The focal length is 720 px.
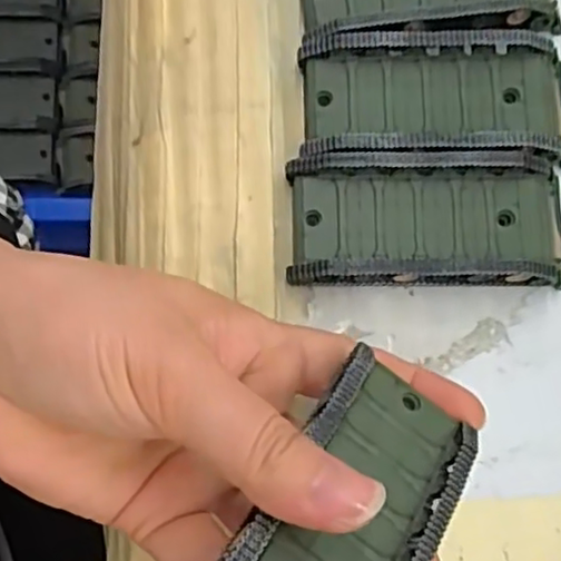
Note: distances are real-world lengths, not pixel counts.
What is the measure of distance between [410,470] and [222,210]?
113mm

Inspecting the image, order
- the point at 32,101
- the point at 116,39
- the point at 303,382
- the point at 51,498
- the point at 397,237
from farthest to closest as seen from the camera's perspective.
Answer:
the point at 32,101 → the point at 116,39 → the point at 397,237 → the point at 303,382 → the point at 51,498

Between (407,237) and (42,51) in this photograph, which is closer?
(407,237)

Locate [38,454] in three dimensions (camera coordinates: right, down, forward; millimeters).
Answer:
(-62, 45, 177)

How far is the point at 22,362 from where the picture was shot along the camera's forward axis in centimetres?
16.2

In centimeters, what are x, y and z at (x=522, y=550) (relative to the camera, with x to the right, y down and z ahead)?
(8.1, 9.0, 23.9)

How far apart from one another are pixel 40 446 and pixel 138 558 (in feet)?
0.244

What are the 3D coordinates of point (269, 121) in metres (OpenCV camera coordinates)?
(-0.005, -0.057, 0.271)

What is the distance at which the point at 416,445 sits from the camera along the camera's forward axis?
202 millimetres

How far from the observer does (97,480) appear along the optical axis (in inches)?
7.14

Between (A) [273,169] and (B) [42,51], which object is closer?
(A) [273,169]

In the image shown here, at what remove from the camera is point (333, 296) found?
259 mm

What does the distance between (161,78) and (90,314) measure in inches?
5.31

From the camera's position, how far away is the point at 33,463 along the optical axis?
178 millimetres

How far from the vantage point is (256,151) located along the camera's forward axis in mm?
265

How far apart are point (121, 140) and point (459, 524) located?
181 mm

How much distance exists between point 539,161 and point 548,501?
116 mm

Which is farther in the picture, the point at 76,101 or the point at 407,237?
the point at 76,101

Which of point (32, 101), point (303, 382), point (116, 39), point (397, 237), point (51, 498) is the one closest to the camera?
point (51, 498)

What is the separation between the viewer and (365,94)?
27.2 cm

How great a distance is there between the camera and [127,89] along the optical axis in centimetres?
27.8

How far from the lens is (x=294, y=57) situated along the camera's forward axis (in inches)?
11.15

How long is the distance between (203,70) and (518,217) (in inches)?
4.86
